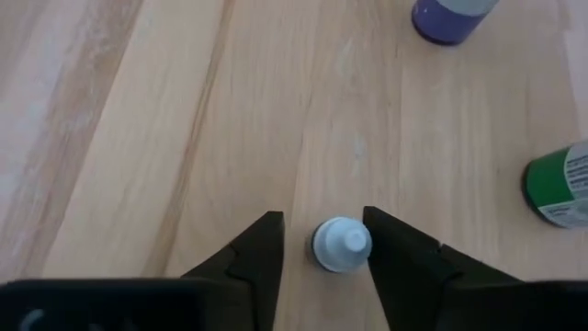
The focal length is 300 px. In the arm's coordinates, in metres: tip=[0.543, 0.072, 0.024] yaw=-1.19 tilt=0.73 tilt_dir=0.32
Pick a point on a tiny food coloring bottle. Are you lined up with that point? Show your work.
Tiny food coloring bottle: at (342, 244)
Where the gripper would land if lowered straight down: (323, 217)
Error right in the picture ≈ 0.003 m
Error up in the picture ≈ -0.011 m
Picture right, in the arm's axes = (cos(yaw), sin(yaw)) = (cos(-1.19), sin(-1.19)) = (0.372, -0.928)
Picture up, in the arm's axes = (-sin(yaw), cos(yaw)) = (0.928, 0.372)
Move = error right · picture right + error up · picture up = 0.003 · (0.372, -0.928) + (-0.011) · (0.928, 0.372) = (-0.009, -0.007) m
Target = tip + move = (0.543, 0.072) + (-0.009, -0.007) = (0.534, 0.065) m
Distance to move = √((-0.009)² + (-0.007)²) = 0.011 m
Lined up (within 0.02 m)? 0.011 < 0.02, so yes
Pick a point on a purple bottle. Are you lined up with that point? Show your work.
Purple bottle: at (451, 18)
Where the gripper would land if lowered straight down: (323, 217)
Error right in the picture ≈ 0.068 m
Error up in the picture ≈ 0.101 m
Picture right, in the arm's axes = (cos(yaw), sin(yaw)) = (cos(-1.19), sin(-1.19)) = (0.372, -0.928)
Picture up, in the arm's axes = (-sin(yaw), cos(yaw)) = (0.928, 0.372)
Move = error right · picture right + error up · picture up = 0.068 · (0.372, -0.928) + 0.101 · (0.928, 0.372) = (0.119, -0.026) m
Target = tip + move = (0.543, 0.072) + (0.119, -0.026) = (0.662, 0.046) m
Distance to move = √(0.119² + (-0.026)²) = 0.122 m
Lined up (within 0.02 m)? 0.122 ≥ 0.02, so no
